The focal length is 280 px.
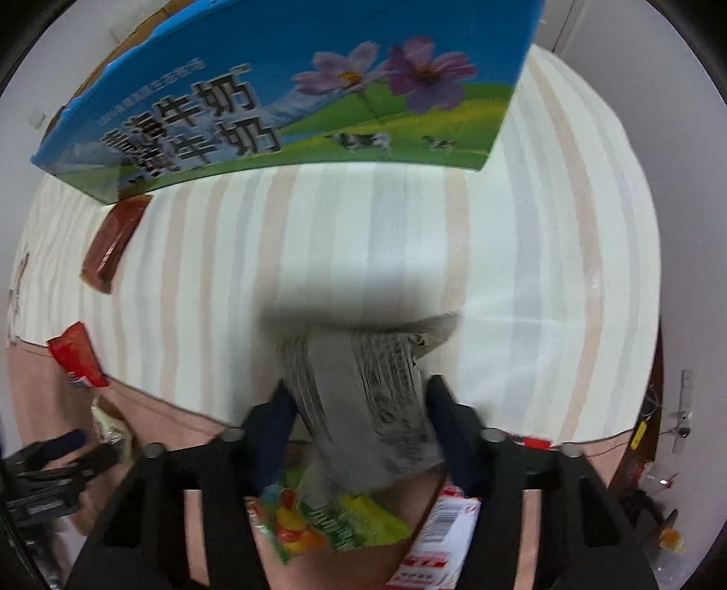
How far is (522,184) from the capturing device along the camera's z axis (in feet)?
0.411

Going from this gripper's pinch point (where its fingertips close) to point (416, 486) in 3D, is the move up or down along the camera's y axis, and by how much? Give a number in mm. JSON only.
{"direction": "down", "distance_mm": 58}

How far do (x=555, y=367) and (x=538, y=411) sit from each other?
0.025 m

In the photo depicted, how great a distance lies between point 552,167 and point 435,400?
0.148 m

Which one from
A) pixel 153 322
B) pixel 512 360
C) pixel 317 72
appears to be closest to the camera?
pixel 317 72

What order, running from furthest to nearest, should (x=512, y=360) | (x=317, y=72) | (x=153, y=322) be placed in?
(x=153, y=322) > (x=512, y=360) > (x=317, y=72)

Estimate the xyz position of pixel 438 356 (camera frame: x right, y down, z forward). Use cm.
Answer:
(3.5, 2.3, 12.4)

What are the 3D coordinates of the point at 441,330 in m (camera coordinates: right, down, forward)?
(0.036, 0.011, 0.124)

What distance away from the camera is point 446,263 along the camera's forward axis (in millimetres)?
126

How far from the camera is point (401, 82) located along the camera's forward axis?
0.284 ft

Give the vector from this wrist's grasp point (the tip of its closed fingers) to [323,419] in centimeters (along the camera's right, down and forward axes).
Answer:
(-1.5, 0.6, -3.2)

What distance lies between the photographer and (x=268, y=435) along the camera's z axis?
0.079m

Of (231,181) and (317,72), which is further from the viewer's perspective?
(231,181)

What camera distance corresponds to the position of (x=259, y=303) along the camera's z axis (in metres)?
0.132

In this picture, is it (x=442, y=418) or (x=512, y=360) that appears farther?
(x=512, y=360)

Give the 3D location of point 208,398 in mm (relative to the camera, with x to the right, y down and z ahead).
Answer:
(-88, 53, 138)

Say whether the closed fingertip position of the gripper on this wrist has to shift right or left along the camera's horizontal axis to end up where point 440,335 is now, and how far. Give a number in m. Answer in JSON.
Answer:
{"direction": "right", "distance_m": 0.035}

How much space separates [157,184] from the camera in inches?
5.94

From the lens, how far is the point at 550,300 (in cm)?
12.2

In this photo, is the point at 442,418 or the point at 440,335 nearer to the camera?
the point at 442,418

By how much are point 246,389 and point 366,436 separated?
0.233 feet

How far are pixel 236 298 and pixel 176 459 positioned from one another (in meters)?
0.089

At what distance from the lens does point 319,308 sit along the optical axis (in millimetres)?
127

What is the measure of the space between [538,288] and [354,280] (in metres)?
0.094

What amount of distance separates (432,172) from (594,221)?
104 millimetres

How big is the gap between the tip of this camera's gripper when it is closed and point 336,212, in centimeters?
8.4

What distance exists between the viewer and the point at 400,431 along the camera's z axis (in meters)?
0.097
